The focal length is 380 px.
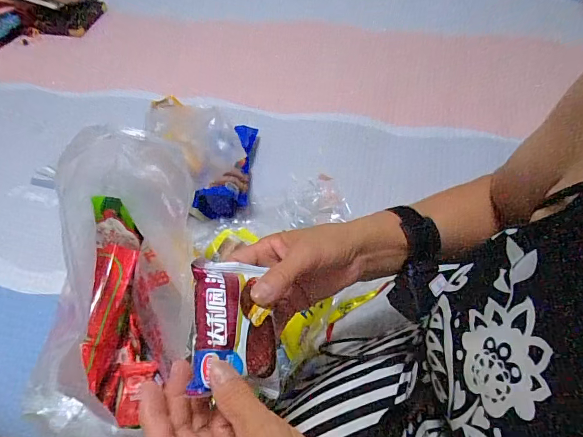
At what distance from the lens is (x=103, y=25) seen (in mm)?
1121

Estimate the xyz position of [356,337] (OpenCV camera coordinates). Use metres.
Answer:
(0.095, 0.173, 0.557)

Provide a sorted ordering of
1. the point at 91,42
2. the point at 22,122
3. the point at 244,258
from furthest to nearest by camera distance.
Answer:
1. the point at 91,42
2. the point at 22,122
3. the point at 244,258

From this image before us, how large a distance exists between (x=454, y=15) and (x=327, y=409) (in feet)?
3.910

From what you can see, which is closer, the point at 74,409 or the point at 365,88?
the point at 74,409

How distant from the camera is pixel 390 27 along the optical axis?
115.8cm

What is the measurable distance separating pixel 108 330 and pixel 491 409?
17.87 inches

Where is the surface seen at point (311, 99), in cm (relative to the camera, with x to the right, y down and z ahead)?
(7.6, -44.0, 141.8)

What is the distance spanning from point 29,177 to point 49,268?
23.9cm

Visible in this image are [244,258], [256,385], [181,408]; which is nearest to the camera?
[181,408]

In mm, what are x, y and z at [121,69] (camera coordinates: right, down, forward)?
(-542, -474, 1219)

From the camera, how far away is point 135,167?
19.96 inches

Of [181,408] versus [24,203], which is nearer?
[181,408]

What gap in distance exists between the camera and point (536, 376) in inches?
9.04

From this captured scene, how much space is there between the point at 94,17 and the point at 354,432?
4.107 feet

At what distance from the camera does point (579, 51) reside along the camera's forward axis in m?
1.295

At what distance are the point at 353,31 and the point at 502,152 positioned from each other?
0.622 meters

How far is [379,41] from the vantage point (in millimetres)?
1195

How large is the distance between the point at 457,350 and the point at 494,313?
0.042 meters

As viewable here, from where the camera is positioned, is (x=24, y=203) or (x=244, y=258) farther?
(x=24, y=203)

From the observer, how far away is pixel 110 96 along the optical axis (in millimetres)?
886

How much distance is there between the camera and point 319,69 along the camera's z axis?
4.292 ft

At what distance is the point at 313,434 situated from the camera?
1.360ft
